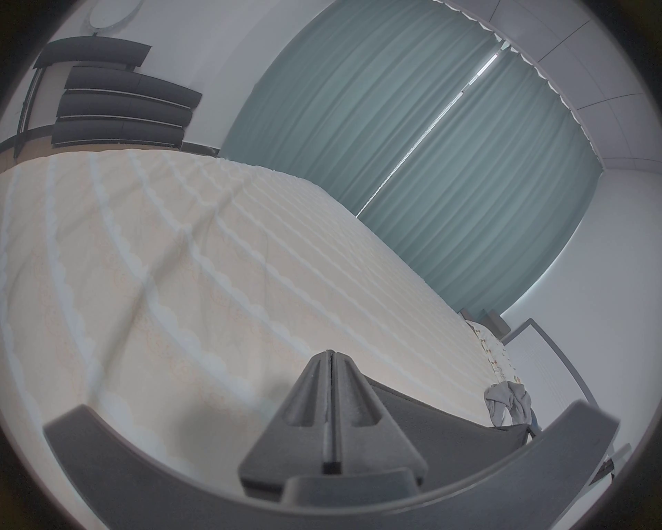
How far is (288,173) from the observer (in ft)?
4.88

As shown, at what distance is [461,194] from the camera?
44.47 inches

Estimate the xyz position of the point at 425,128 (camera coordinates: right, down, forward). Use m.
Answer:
(0.728, -1.035, 1.049)

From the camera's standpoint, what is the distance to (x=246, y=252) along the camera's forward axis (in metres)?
0.24

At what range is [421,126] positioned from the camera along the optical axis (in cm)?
105.3

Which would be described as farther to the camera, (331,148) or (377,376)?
(331,148)

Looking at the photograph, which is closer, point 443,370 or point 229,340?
point 229,340

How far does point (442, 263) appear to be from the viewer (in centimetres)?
135.2

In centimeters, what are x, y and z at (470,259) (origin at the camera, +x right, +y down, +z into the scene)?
(118.7, -4.3, 127.6)

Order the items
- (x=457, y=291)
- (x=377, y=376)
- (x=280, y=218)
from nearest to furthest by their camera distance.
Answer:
(x=377, y=376) → (x=280, y=218) → (x=457, y=291)

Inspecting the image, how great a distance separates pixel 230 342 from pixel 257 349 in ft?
0.09

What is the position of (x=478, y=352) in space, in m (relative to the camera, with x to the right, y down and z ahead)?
(0.810, 0.474, 0.742)

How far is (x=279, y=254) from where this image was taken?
0.30 m

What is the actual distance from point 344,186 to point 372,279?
113.1 cm

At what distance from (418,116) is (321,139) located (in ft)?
2.60

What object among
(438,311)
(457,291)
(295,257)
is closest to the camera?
(295,257)

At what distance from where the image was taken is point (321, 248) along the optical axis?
0.42 m

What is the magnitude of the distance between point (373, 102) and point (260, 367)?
1.72 m

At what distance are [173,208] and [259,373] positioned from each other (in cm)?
25.0

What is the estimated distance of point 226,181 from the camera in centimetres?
35.7

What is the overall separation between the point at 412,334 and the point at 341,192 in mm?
1275

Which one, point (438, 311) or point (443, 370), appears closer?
point (443, 370)

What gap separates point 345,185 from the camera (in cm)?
138.4
